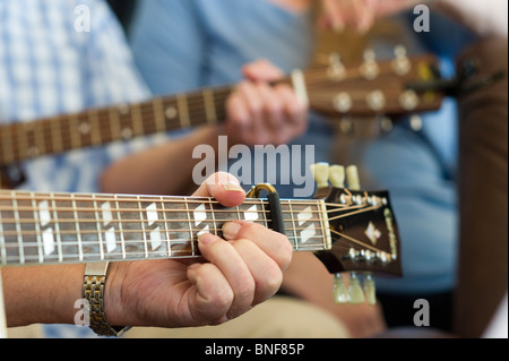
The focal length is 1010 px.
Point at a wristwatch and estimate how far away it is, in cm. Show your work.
Location: (97, 300)
Endpoints: (91, 264), (106, 335)
Apparent size = sqrt((106 - 91)^2 + (335 - 264)^2) = 73 px
Actual size: about 5.9 cm
Depth = focal length * actual size / apparent size = 1010 * 5.9 / 73 = 81.6 cm
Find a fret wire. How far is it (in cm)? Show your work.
Location: (19, 232)
Endpoints: (13, 191), (23, 264)
Apparent size = sqrt((23 - 13)^2 + (264 - 191)^2) = 74 px
Actual size: about 5.1 cm
Depth = focal length * actual size / apparent size = 1010 * 5.1 / 74 = 69.6 cm
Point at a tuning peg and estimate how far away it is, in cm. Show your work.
Location: (370, 289)
Endpoints: (368, 273), (372, 303)
Apparent size = sqrt((372 - 368)^2 + (303 - 273)^2) = 30 px
Actual size: about 2.6 cm
Depth = focal length * actual size / apparent size = 1010 * 2.6 / 30 = 87.5 cm
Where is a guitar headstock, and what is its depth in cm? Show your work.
Location: (356, 231)
Endpoints: (341, 166), (373, 302)
Apparent size = sqrt((373 - 341)^2 + (302 - 166)^2) = 140 px
Actual size: about 11.6 cm
Depth = focal length * actual size / apparent size = 1010 * 11.6 / 140 = 83.7 cm
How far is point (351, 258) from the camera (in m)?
0.835
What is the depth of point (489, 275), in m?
1.078
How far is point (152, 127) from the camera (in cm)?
125.2
